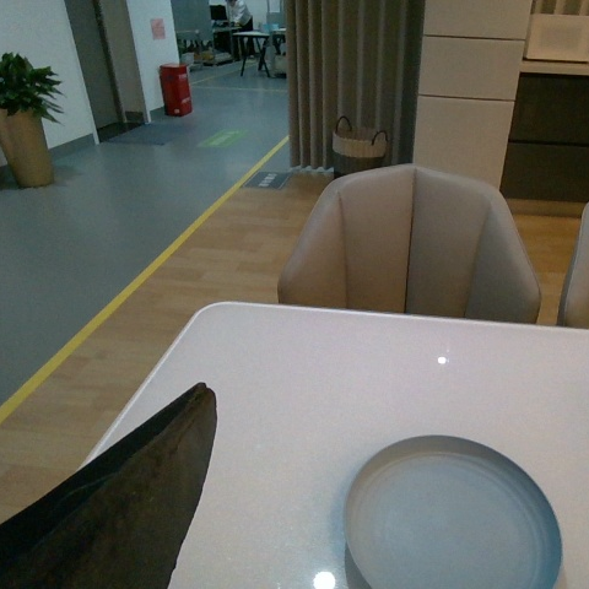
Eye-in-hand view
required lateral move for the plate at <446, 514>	right
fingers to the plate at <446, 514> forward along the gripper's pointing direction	8.9 in
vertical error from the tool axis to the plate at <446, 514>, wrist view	13.5 in down
